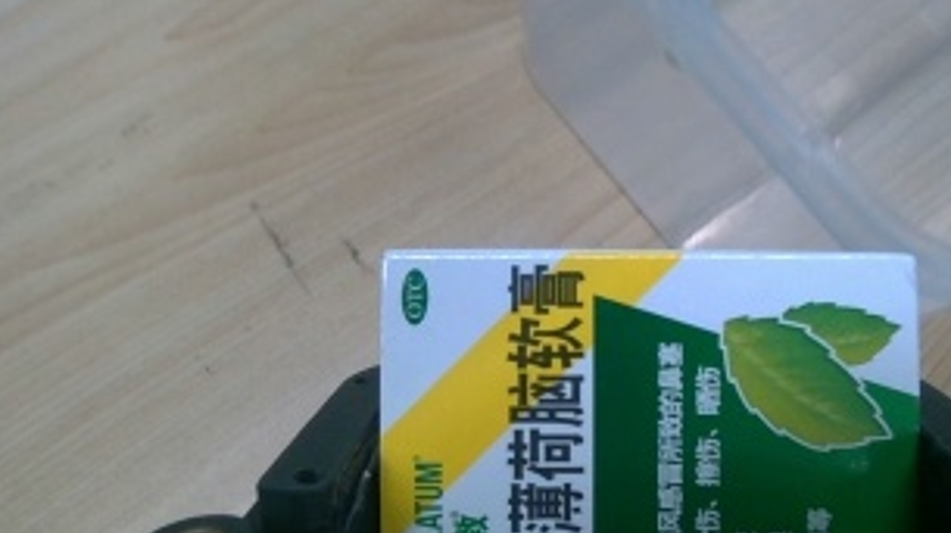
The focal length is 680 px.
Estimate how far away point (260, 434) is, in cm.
21.9
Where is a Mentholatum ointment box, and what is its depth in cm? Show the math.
Position in the image: (650, 403)
Endpoints: (381, 450), (915, 450)
Size in pixels = 915 − 381 = 534 px
Actual size ≈ 6.1 cm
Distance = focal length × actual size ÷ size in pixels = 680 × 6.1 ÷ 534 = 7.8 cm
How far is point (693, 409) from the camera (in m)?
0.076
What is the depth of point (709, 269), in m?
0.077
